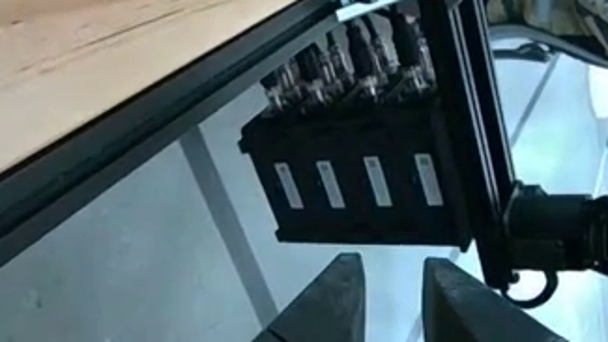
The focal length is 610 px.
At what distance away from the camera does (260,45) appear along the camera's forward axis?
272 mm

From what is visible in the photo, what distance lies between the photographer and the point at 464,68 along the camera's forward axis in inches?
16.62

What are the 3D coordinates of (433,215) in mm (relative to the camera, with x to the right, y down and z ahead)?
(100, 35, 463)

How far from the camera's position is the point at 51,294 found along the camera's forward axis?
3.656ft

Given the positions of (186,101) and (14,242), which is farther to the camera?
(186,101)

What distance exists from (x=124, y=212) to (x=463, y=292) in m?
1.23

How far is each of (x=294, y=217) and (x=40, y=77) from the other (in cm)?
36.6

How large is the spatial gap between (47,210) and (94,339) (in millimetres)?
1094

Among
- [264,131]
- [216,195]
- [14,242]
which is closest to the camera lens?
[14,242]

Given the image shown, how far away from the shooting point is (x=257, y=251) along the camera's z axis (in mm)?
1575

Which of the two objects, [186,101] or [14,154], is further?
[186,101]

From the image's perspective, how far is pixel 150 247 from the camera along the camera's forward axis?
1298mm

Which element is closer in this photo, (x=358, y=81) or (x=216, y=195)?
(x=358, y=81)

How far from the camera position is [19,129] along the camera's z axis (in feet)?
0.58

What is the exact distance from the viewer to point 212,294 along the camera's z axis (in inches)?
56.55

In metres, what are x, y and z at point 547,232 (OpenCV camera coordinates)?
(0.187, 0.047, 0.452)

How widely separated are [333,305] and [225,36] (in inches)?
7.39

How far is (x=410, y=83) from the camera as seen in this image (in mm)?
444

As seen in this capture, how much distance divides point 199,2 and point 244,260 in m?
1.33

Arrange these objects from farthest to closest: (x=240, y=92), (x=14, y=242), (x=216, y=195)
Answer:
(x=216, y=195) > (x=240, y=92) > (x=14, y=242)

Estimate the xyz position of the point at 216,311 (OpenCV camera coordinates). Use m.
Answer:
(-0.206, 0.332, 1.446)

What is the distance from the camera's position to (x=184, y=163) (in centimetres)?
138.4

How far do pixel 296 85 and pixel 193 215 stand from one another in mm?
947
